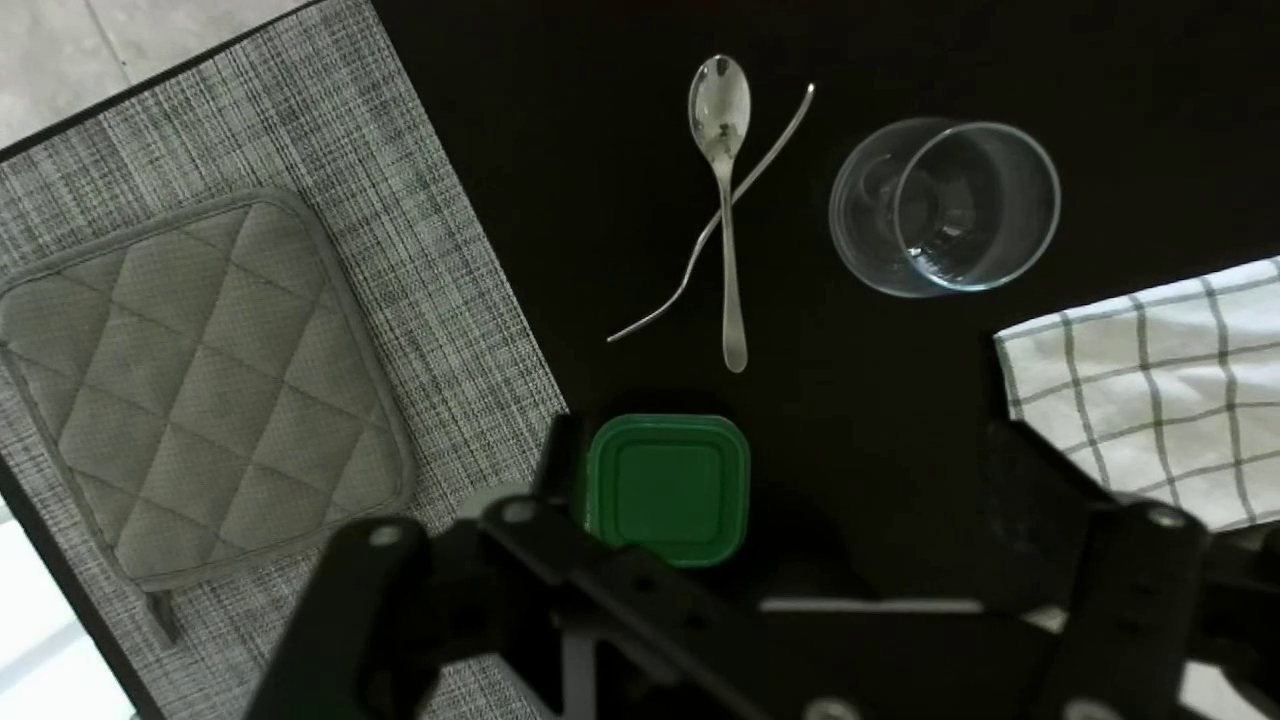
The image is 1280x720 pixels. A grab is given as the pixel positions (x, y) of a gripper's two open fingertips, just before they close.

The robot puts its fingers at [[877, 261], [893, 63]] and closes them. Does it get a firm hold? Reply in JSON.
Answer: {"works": false, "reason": "slips"}

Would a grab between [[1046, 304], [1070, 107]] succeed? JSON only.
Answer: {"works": false, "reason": "slips"}

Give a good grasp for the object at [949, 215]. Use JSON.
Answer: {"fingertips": [[930, 306], [942, 109]]}

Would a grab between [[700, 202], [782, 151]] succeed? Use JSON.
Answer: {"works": false, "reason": "slips"}

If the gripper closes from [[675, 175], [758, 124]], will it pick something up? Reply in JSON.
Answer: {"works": true}

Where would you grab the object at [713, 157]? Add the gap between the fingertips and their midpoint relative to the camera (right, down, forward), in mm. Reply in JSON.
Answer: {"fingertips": [[672, 170], [760, 132]], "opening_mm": 53, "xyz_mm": [39, -118, 409]}

